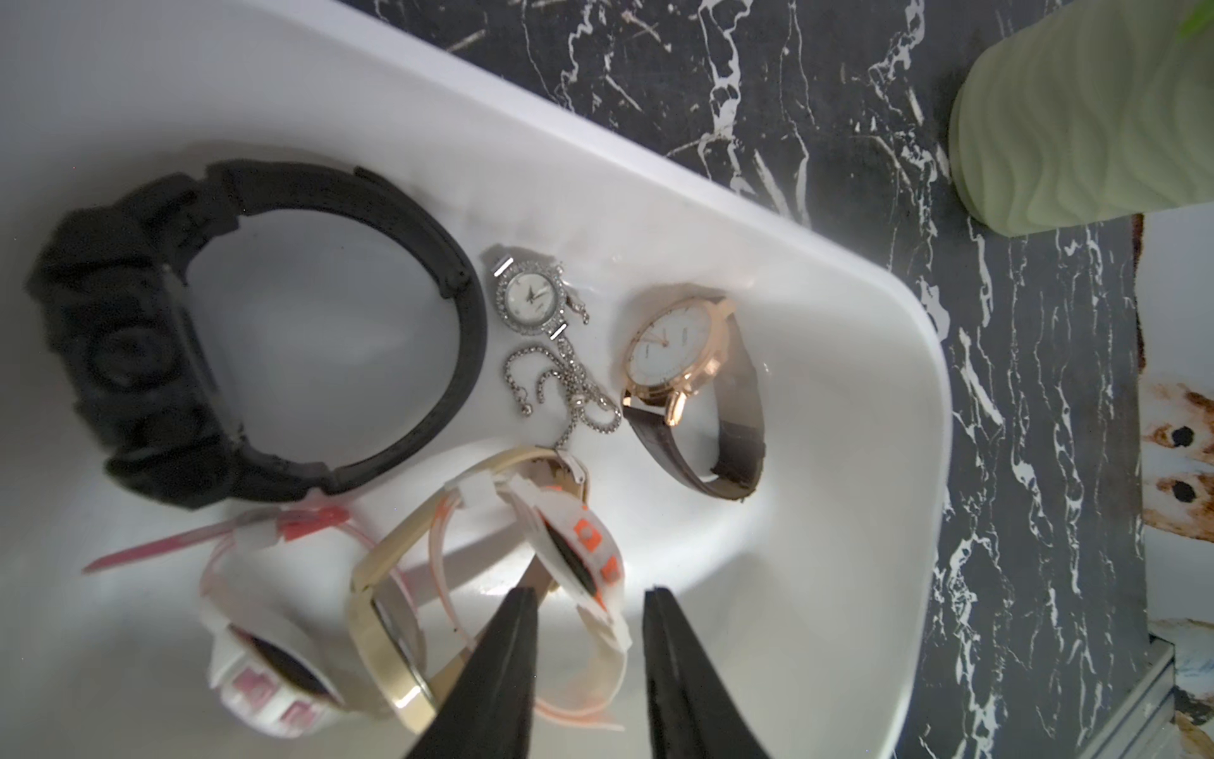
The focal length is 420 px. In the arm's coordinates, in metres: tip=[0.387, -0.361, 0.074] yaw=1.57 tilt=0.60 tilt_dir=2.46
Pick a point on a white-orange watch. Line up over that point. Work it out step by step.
White-orange watch: at (577, 544)
Going straight down, the gripper lands at: (570, 578)
Error right in the image ≈ 0.002 m
Error up in the image ≈ 0.008 m
Image right, in the arm's axes = (cos(yaw), sin(yaw)) = (cos(1.57), sin(1.57)) = (0.001, 1.000)
Image up, in the arm's axes = (-sin(yaw), cos(yaw)) = (-1.000, 0.001)
Move = error right × image right + error up × image up = 0.002 × (0.001, 1.000) + 0.008 × (-1.000, 0.001) = (-0.008, 0.002) m
Target = tip + move = (0.387, -0.361) + (-0.008, 0.002) = (0.379, -0.359) m
Distance to move = √((-0.008)² + 0.002²) = 0.008 m
Already lined up (within 0.02 m)? 0.008 < 0.02, so yes
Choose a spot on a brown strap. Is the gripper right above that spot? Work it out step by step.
Brown strap: at (743, 448)
Going straight down, the gripper lands at: (570, 578)
Error right in the image ≈ 0.083 m
Error up in the image ≈ 0.021 m
Image right, in the arm's axes = (cos(yaw), sin(yaw)) = (cos(1.57), sin(1.57)) = (0.001, 1.000)
Image up, in the arm's axes = (-sin(yaw), cos(yaw)) = (-1.000, 0.001)
Move = error right × image right + error up × image up = 0.083 × (0.001, 1.000) + 0.021 × (-1.000, 0.001) = (-0.021, 0.083) m
Target = tip + move = (0.387, -0.361) + (-0.021, 0.083) = (0.366, -0.278) m
Distance to move = √((-0.021)² + 0.083²) = 0.086 m
Lined up (within 0.02 m)? 0.086 ≥ 0.02, so no
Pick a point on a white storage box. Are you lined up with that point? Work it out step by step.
White storage box: at (853, 275)
Going straight down, the gripper lands at: (570, 578)
Error right in the image ≈ 0.077 m
Error up in the image ≈ 0.075 m
Image right, in the arm's axes = (cos(yaw), sin(yaw)) = (cos(1.57), sin(1.57)) = (0.001, 1.000)
Image up, in the arm's axes = (-sin(yaw), cos(yaw)) = (-1.000, 0.001)
Move = error right × image right + error up × image up = 0.077 × (0.001, 1.000) + 0.075 × (-1.000, 0.001) = (-0.075, 0.077) m
Target = tip + move = (0.387, -0.361) + (-0.075, 0.077) = (0.312, -0.284) m
Distance to move = √((-0.075)² + 0.077²) = 0.107 m
Lined up (within 0.02 m)? 0.107 ≥ 0.02, so no
